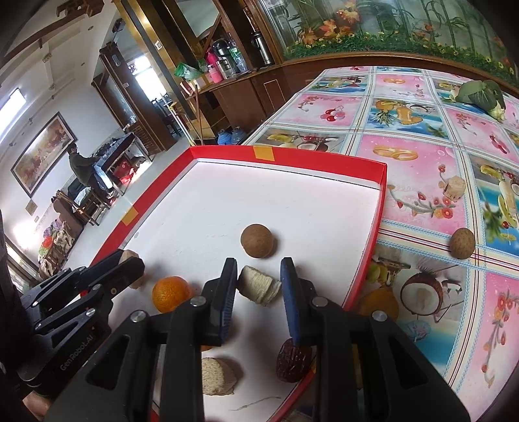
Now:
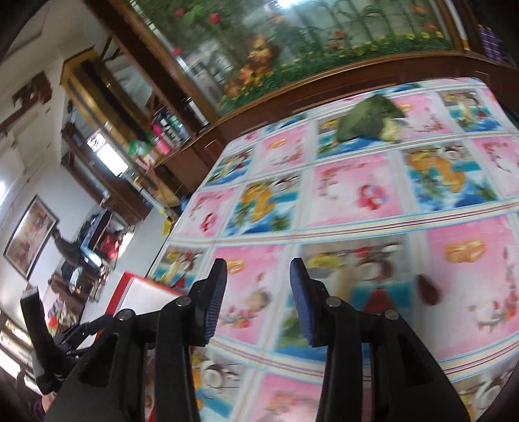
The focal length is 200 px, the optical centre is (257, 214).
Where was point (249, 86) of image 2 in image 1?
[328, 39]
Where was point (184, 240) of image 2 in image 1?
[295, 125]
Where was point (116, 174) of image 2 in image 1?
[149, 100]
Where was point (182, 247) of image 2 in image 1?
[296, 131]
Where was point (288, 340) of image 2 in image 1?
[492, 233]
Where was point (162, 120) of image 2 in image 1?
[220, 50]
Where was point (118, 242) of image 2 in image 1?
[134, 169]
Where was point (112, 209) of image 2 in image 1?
[136, 135]
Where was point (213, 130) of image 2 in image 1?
[277, 69]
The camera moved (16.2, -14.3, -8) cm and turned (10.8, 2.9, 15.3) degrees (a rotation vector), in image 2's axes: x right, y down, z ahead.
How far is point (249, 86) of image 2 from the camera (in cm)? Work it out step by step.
Same point in image 1: (328, 39)
Lens distortion: too large to triangulate
Depth: about 109.5 cm
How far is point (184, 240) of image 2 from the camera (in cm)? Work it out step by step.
Same point in image 1: (295, 125)
Lens distortion: too large to triangulate
Depth: about 38.7 cm
